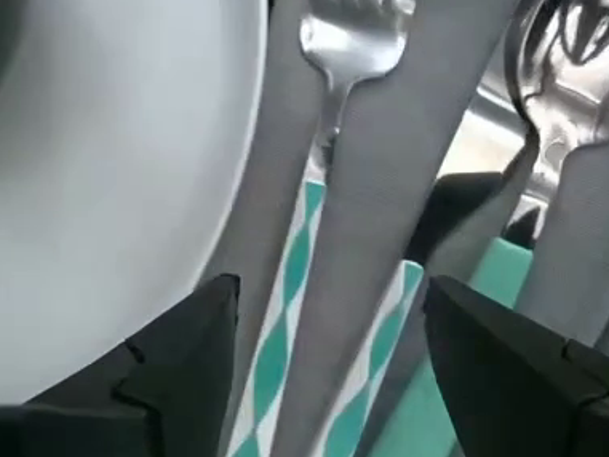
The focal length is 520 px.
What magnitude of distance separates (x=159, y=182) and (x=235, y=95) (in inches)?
1.43

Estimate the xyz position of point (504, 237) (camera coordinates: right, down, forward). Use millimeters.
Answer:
(51, 2, 135)

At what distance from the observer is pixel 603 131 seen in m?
0.125

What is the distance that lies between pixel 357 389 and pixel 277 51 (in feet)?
0.324

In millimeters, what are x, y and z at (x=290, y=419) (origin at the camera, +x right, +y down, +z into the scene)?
(-4, 57, 157)

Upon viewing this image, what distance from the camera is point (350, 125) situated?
146mm

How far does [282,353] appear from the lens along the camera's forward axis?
152 mm

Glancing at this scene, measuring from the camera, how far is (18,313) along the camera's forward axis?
175 mm

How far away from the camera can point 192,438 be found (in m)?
0.072

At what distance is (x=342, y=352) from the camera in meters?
0.152

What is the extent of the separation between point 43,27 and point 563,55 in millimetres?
153

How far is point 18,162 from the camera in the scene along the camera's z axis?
0.171m

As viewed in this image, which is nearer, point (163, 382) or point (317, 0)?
point (163, 382)

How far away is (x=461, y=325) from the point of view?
0.296 feet

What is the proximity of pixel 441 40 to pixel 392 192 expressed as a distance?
42 mm

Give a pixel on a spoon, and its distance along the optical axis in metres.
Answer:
(600, 26), 0.123 metres

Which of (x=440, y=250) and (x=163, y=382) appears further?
(x=440, y=250)

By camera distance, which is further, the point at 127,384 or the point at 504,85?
the point at 504,85

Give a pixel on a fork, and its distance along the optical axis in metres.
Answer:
[334, 59], 0.142 metres
